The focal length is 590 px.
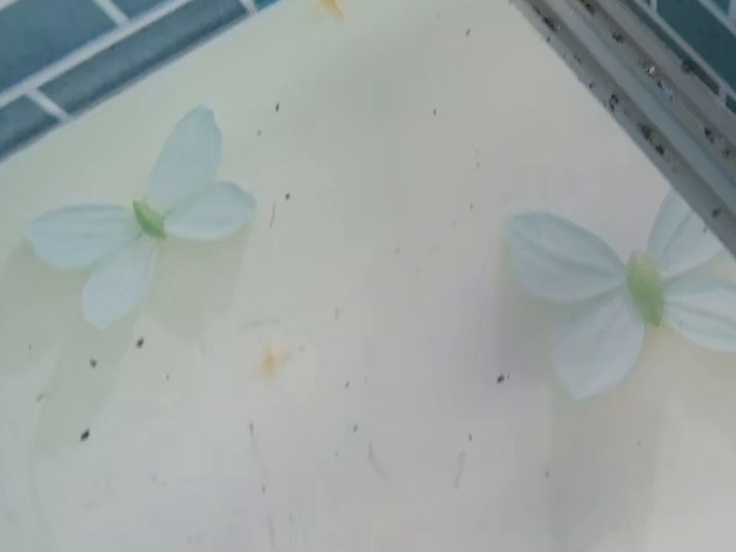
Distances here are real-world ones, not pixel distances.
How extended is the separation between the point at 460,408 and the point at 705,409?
0.10m

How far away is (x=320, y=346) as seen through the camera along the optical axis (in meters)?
0.27

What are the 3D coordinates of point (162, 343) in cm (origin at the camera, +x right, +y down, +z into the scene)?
(-8.3, 2.8, 30.6)

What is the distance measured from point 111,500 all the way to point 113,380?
0.05m

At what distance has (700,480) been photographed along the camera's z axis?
7.46 inches

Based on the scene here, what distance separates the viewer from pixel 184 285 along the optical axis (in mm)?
315

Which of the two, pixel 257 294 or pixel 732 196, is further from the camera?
pixel 257 294

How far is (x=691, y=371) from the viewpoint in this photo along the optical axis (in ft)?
0.67

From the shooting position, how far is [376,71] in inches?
12.80

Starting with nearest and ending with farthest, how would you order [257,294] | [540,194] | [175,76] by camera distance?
1. [540,194]
2. [257,294]
3. [175,76]

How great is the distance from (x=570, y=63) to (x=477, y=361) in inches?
6.00

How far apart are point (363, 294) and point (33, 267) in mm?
173

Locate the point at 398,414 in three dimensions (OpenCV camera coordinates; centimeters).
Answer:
(1.5, 5.2, 24.7)

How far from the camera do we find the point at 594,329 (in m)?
0.23

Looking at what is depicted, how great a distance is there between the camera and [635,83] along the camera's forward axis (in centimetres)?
28.2

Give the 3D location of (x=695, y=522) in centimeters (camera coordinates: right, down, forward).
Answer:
(11.2, 8.2, 18.6)

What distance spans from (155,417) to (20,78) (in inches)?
8.38

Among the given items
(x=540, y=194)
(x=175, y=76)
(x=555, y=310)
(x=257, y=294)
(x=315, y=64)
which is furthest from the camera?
(x=175, y=76)

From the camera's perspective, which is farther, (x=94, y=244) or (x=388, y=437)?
(x=94, y=244)

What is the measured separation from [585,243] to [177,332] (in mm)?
186

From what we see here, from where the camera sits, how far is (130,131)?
37.1 cm

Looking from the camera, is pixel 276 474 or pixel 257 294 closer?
pixel 276 474

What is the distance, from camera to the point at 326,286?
0.28 m
